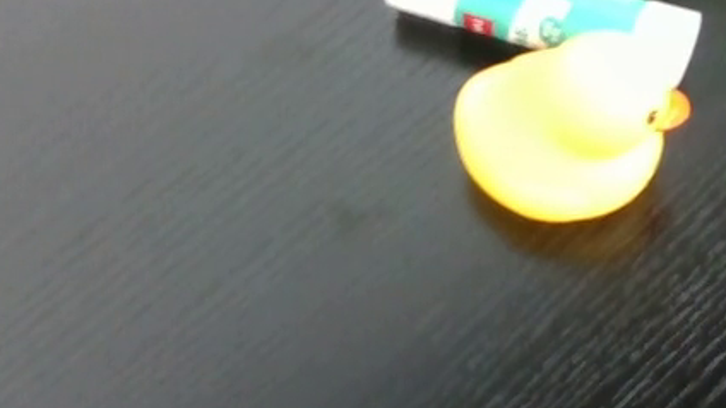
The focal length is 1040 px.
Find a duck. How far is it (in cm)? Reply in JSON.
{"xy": [560, 129], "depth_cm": 22.9}
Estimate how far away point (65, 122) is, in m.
0.291
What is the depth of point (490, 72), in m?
0.248
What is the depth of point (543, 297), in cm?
24.2
